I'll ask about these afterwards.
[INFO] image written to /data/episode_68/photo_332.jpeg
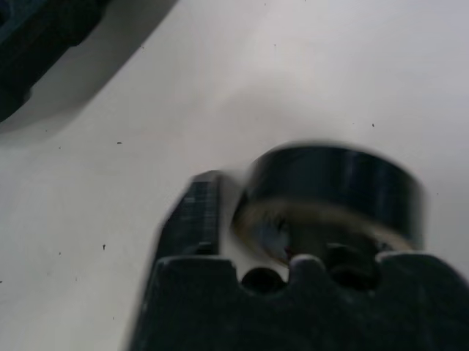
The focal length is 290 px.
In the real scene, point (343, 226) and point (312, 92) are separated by two inches, point to point.
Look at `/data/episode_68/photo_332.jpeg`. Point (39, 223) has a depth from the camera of four inches.
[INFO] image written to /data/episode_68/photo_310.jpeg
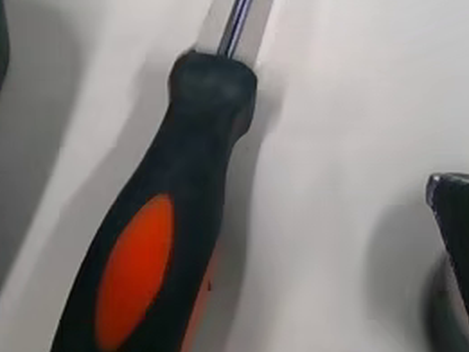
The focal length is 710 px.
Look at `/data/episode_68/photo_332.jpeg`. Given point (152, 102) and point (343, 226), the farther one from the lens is point (152, 102).
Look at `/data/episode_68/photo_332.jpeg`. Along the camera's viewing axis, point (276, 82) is four inches out.
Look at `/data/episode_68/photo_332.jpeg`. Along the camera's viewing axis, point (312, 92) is four inches out.
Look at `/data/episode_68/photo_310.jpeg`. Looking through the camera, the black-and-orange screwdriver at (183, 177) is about six inches away.
